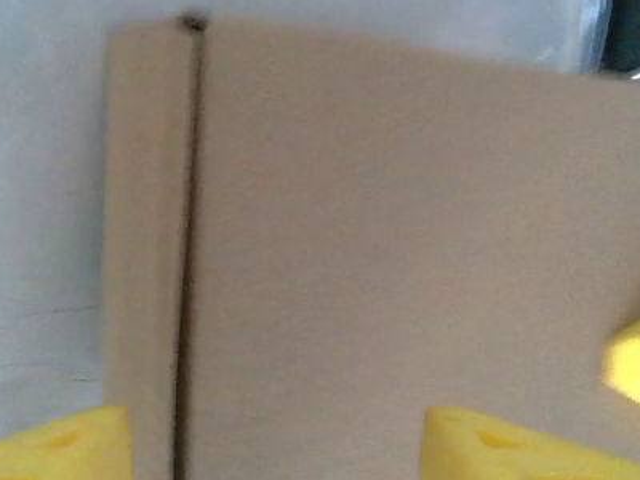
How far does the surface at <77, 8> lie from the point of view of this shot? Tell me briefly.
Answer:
The depth is 5.0 in.
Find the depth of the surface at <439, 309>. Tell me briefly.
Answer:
Estimated at 6.4 in.
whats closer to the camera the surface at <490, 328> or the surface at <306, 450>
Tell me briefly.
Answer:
The surface at <306, 450> is nearer the lens.
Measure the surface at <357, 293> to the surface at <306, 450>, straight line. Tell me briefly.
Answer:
Straight line: 1.4 in.
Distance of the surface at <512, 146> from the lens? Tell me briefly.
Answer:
Maybe 6.5 in.
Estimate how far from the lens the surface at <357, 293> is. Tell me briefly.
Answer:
5.7 in or so.
